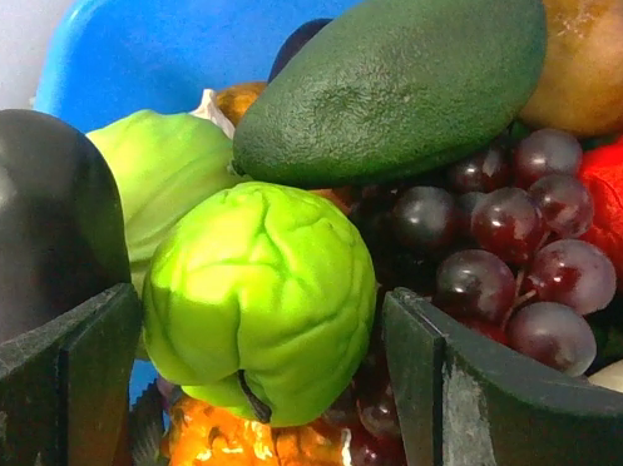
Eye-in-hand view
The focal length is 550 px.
**Question:** Straight-line distance, gripper fingertips to the eggplant @ (34,226) (inches)?
**Answer:** 2.4 inches.

**Question:** Looking at this frame, how far are the fingertips from the green ball @ (258,288) (inches)?
**Answer:** 0.8 inches.

